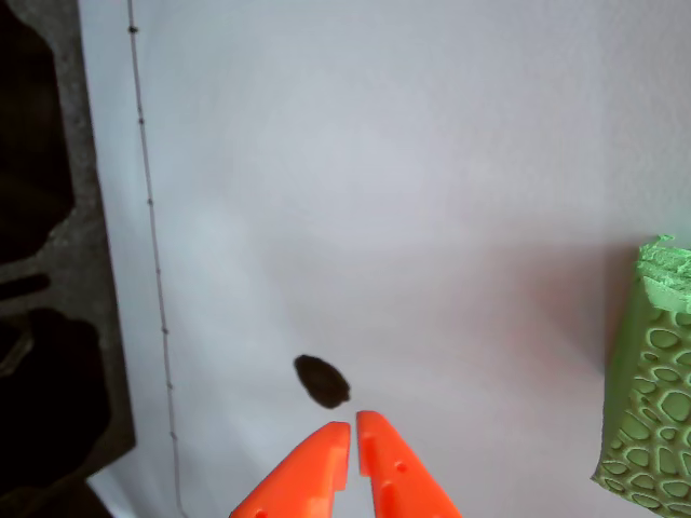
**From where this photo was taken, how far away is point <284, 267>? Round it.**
about 6 inches

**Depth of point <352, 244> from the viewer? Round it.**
about 5 inches

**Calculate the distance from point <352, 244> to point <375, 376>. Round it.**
about 2 inches

